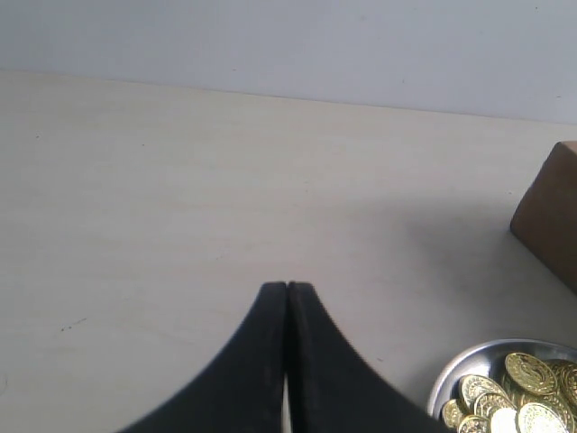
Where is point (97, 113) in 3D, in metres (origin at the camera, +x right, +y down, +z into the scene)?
(-0.239, -0.105, 0.564)

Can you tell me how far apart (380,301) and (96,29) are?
515 mm

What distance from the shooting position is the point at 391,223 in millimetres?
448

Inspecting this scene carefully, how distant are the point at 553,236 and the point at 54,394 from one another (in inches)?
16.45

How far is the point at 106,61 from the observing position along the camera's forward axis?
2.073 ft

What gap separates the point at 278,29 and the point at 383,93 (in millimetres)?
191

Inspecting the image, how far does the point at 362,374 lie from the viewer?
7.5cm

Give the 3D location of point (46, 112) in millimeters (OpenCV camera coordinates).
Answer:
(-296, -104, 551)

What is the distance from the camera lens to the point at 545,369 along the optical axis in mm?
308

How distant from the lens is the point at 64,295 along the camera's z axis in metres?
0.329

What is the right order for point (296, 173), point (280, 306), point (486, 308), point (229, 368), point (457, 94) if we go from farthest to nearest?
point (457, 94), point (296, 173), point (486, 308), point (280, 306), point (229, 368)

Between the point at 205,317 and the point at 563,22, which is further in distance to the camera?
the point at 563,22

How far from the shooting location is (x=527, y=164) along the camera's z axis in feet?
1.929

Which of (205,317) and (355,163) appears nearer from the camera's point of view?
(205,317)

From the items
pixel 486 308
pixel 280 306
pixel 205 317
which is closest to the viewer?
pixel 280 306

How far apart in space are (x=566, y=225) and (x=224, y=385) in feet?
1.368

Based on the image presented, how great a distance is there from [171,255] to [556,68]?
2.081 feet

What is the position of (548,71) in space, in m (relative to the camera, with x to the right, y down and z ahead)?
(0.396, -0.189, 0.678)

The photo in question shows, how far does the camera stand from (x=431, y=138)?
2.026 feet

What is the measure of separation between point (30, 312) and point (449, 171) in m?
0.459

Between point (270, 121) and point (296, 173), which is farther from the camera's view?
point (270, 121)

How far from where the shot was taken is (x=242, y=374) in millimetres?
74

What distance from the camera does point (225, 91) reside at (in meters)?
0.671
